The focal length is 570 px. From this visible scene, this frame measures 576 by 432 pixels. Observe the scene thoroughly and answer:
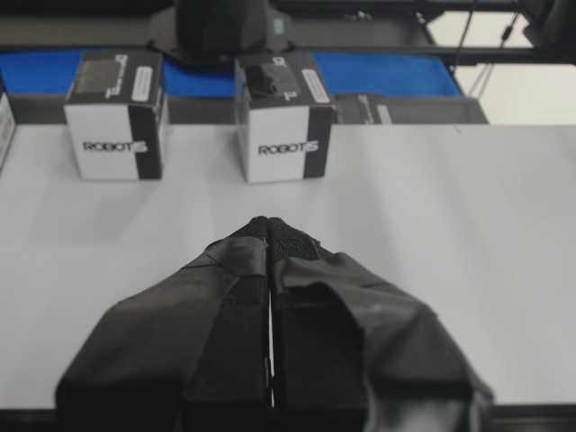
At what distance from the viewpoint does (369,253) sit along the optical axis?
1.026ft

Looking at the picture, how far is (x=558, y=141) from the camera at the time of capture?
40.1 cm

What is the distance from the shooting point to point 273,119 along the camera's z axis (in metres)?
0.32

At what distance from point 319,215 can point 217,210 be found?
0.06m

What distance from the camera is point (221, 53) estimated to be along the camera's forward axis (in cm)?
75.2

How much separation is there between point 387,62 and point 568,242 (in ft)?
1.80

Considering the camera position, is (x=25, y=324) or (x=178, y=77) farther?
(x=178, y=77)

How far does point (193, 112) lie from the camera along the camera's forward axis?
1.885 ft

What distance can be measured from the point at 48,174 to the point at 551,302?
0.29 meters

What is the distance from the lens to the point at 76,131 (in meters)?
0.32

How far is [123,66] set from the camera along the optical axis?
1.118 ft

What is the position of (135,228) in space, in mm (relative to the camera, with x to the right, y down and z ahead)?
(-79, 9, 319)

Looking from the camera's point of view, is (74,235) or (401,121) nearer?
(74,235)

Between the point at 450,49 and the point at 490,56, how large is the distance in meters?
0.07

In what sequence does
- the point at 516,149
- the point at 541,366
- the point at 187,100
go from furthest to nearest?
the point at 187,100 → the point at 516,149 → the point at 541,366

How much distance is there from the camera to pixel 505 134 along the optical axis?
403 mm

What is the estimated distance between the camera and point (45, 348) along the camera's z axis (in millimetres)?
259

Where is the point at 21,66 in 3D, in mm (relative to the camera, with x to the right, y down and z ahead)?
(-343, -196, 763)

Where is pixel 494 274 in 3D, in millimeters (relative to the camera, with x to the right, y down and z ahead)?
(116, 34, 305)

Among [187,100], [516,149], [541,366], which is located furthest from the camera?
[187,100]

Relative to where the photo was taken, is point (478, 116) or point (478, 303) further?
point (478, 116)

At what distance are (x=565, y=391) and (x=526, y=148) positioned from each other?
7.50 inches

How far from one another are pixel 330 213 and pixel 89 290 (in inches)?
5.50
